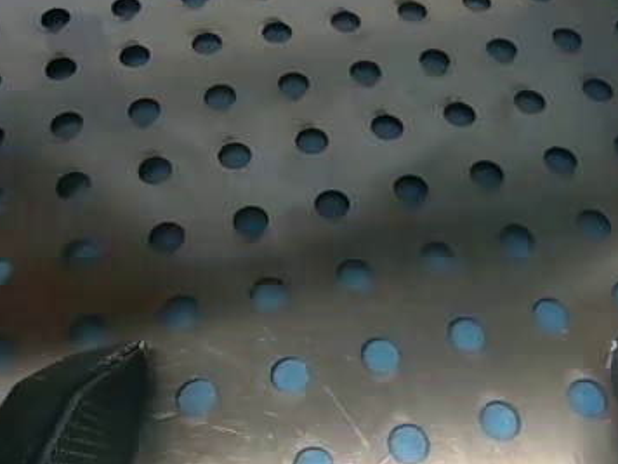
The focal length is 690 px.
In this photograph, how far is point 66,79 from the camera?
0.143m

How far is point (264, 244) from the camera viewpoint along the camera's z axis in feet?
0.394

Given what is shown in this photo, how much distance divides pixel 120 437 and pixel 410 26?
10.6 centimetres

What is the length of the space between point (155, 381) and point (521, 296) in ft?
0.202

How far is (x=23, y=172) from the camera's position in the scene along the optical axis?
0.422 ft

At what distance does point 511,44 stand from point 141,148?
8.0 cm

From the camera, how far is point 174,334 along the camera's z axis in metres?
0.111

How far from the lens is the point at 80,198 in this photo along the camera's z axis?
0.126 meters

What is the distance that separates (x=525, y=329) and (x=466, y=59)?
61 mm

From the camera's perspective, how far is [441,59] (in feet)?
0.478

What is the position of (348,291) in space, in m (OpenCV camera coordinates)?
(0.006, 0.010, 0.115)

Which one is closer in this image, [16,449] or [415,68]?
[16,449]

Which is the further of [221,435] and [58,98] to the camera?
[58,98]

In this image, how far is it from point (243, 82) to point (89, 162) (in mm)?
35

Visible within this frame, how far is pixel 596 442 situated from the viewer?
0.102 metres

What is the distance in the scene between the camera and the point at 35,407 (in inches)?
2.83

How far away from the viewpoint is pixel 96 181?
12.8 cm

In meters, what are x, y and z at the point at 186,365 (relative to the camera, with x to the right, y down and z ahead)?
(-0.019, 0.021, 0.107)

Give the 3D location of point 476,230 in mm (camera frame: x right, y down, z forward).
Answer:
(30, 0, 122)

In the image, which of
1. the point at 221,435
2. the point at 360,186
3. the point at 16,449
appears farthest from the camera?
the point at 360,186

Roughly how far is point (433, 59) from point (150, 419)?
0.093 m

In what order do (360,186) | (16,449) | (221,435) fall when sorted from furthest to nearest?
(360,186) → (221,435) → (16,449)

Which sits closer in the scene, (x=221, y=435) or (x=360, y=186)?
(x=221, y=435)
